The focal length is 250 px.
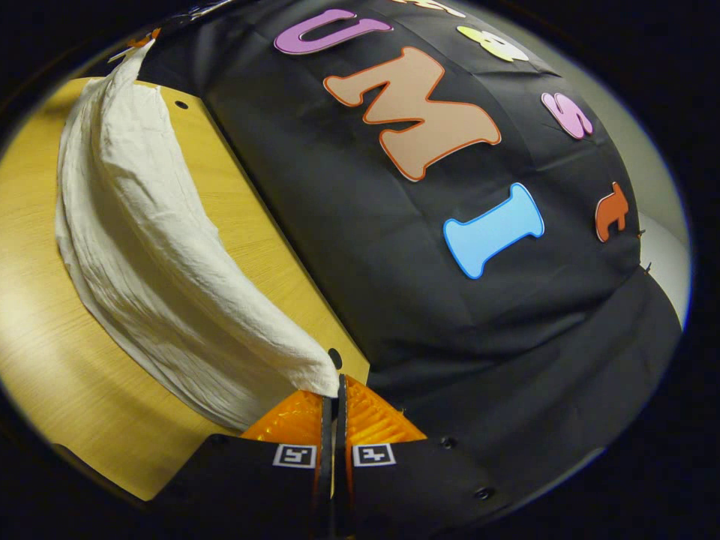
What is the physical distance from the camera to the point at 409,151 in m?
0.453

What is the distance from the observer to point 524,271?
52.4 centimetres

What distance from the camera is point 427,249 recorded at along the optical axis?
1.702 feet

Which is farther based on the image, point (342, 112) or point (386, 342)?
point (386, 342)

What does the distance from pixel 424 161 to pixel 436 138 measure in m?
0.071

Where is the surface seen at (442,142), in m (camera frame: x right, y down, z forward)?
(0.188, -0.312, 0.432)

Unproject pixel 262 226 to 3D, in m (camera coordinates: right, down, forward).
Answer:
(-0.226, -0.117, 0.524)

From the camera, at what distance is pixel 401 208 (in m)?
0.501

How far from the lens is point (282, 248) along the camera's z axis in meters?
0.560

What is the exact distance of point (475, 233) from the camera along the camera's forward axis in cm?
49.7

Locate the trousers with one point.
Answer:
(145, 247)

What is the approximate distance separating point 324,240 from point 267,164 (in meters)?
0.282

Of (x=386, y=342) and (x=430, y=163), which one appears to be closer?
(x=430, y=163)

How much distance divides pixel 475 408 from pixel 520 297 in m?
0.435

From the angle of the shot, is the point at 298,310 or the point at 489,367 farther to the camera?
the point at 489,367

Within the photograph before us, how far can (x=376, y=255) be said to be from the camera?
0.540 meters

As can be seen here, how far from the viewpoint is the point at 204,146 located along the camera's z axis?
17.39 inches

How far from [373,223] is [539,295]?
0.524 metres
